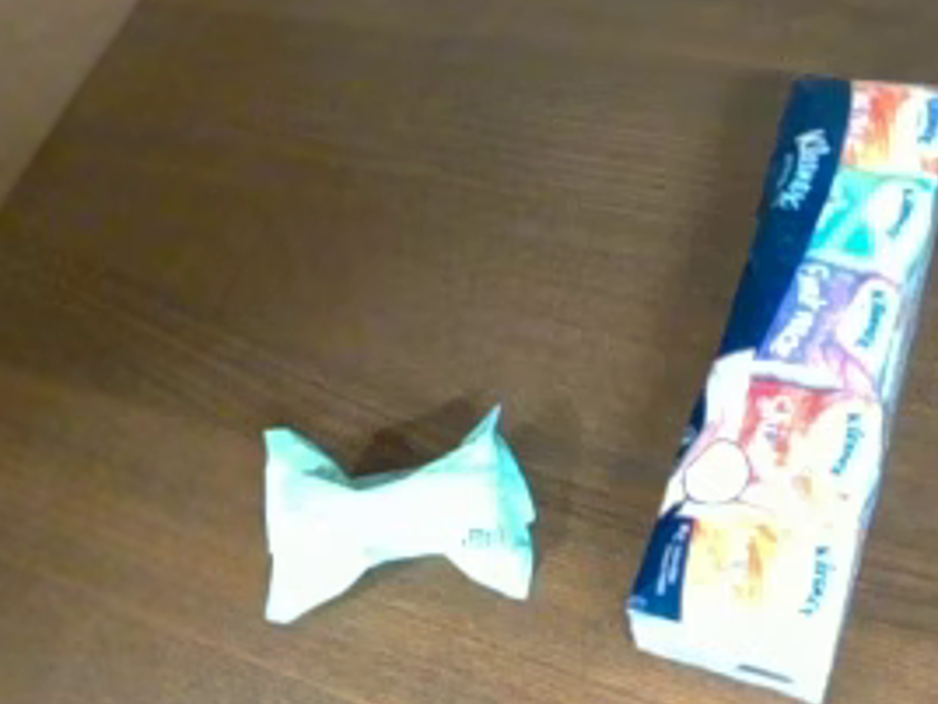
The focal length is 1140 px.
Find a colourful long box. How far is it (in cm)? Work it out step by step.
Position in the image: (740, 597)
Endpoints: (721, 347), (898, 401)
Apparent span = √((898 - 721)² + (401 - 347)²) = 185 px
Actual span ≈ 7.0 cm
Distance from the camera = focal length × actual span / apparent span = 1140 × 7.0 / 185 = 43.1 cm
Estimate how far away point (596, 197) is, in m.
0.583
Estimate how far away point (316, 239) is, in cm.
61.9
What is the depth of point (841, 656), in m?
0.440
